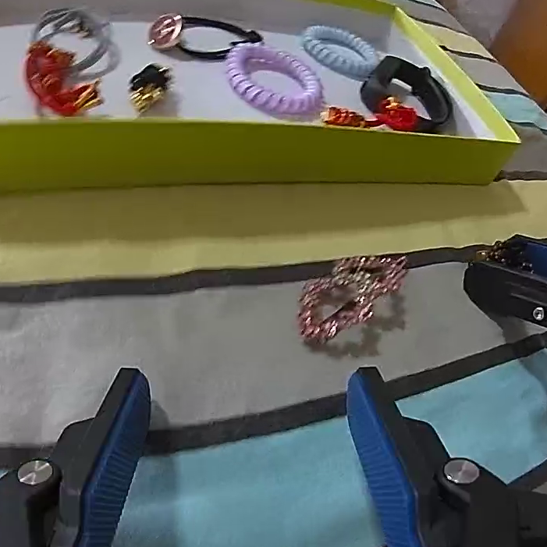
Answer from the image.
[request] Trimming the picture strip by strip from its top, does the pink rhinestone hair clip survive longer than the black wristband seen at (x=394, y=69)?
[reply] Yes
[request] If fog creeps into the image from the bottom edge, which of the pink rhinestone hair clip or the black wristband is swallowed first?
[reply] The pink rhinestone hair clip
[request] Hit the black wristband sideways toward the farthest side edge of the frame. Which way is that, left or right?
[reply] Left
